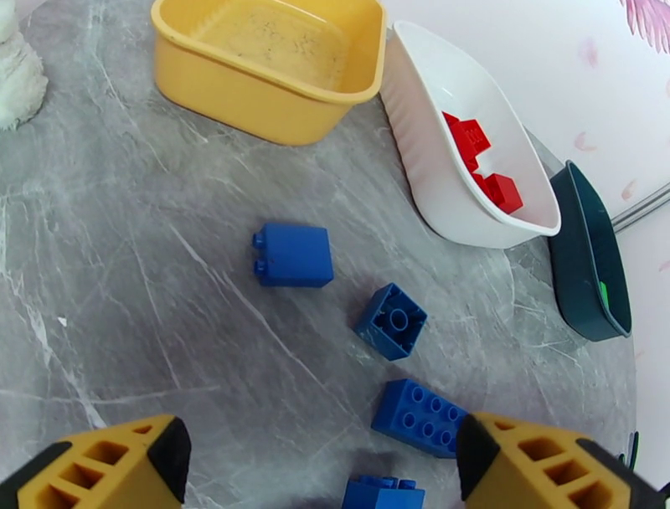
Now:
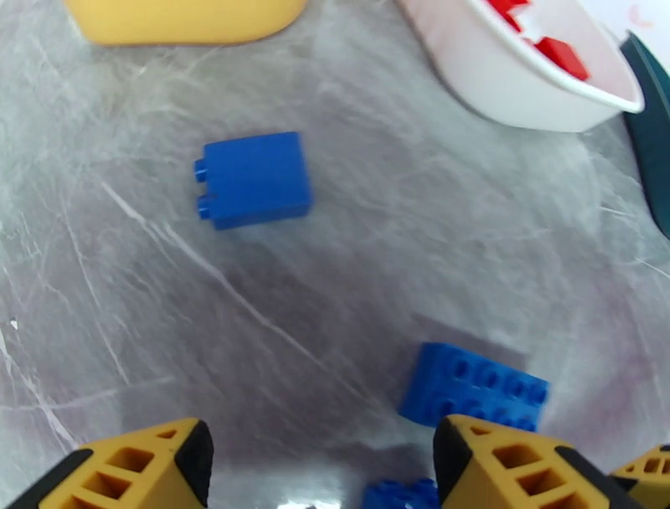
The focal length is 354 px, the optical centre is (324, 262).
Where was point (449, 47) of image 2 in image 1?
[426, 181]
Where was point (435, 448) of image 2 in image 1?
on the gripper
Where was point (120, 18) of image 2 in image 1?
[207, 91]
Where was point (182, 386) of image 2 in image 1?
[225, 394]
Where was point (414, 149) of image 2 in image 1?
[390, 252]
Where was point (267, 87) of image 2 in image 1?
[300, 187]
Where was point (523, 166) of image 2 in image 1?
[460, 271]
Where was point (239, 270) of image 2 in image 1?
[276, 316]
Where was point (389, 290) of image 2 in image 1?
[368, 344]
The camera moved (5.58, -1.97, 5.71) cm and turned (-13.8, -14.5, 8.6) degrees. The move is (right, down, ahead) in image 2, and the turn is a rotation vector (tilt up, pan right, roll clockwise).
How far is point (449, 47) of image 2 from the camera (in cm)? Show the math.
In image 1: (426, 181)
Lens distortion: too large to triangulate
Estimated depth ~ 14.6 cm
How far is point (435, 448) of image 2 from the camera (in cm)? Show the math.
In image 1: it moves with the camera, so can't triangulate
Estimated depth ~ 8.9 cm
